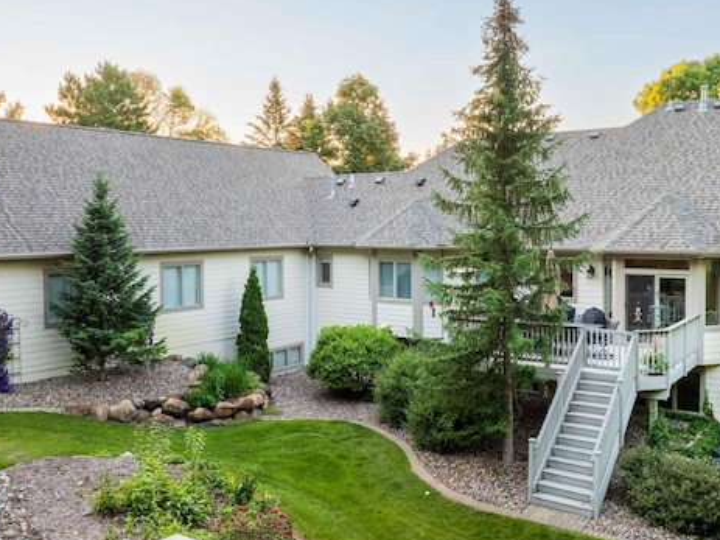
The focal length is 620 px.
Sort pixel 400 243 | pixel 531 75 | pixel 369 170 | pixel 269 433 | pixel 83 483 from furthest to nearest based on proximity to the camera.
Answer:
pixel 369 170
pixel 400 243
pixel 269 433
pixel 531 75
pixel 83 483

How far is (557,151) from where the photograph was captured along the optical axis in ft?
64.2

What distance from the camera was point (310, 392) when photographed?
17.9 metres

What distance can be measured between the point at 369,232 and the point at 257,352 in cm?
508

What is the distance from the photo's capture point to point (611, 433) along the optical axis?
10.7 m

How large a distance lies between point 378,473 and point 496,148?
21.4 ft

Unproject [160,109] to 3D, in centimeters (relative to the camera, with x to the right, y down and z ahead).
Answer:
(-1689, -1363, 5461)

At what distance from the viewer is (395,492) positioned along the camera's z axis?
10836 mm

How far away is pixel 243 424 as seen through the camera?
14.6 meters

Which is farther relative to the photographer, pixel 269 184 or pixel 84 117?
pixel 84 117

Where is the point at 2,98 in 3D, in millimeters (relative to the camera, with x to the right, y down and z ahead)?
(-26303, -12591, 48166)

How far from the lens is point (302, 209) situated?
2257 centimetres

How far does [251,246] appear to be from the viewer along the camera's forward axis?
19.3 metres

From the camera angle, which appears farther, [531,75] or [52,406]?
[52,406]

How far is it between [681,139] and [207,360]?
48.4 ft

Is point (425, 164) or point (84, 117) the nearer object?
point (425, 164)

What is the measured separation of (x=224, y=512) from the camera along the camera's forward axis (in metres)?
8.06

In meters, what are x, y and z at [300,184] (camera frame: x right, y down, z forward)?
(-2.24, -3.28, 24.10)

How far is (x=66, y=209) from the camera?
1652 centimetres

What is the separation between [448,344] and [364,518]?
146 inches

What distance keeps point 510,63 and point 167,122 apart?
4890 cm

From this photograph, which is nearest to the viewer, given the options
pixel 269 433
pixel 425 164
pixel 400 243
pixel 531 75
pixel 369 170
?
pixel 531 75

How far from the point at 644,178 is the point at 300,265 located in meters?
11.1
